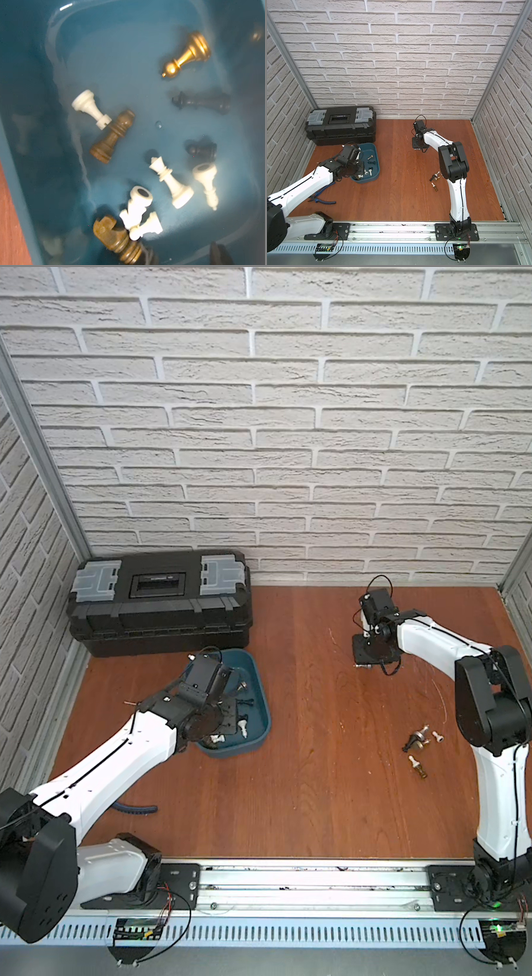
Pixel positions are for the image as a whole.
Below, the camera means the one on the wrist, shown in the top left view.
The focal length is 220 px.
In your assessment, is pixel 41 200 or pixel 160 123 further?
pixel 160 123

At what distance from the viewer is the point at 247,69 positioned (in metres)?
0.15

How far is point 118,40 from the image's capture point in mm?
188

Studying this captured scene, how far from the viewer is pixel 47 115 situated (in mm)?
173

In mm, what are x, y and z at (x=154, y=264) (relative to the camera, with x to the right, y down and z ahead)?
(8, 43, 78)

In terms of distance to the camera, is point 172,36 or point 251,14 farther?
point 172,36

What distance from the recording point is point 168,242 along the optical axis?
0.18 metres

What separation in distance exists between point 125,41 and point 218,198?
14.7 cm

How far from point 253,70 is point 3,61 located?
0.516 ft

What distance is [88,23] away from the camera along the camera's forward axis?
190 millimetres

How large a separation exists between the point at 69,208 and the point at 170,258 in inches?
3.44

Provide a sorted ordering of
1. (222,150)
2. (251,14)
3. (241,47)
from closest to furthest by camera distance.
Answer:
(251,14) < (241,47) < (222,150)

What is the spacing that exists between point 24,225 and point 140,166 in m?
0.08

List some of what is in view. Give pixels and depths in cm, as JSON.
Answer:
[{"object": "brown knight", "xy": [114, 239], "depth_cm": 17.2}]

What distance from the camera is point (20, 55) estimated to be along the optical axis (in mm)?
162

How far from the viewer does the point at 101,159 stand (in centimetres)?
17.5

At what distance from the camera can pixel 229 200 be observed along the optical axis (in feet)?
0.57

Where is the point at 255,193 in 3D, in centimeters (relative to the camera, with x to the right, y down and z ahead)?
(10.5, 5.0, 17.1)
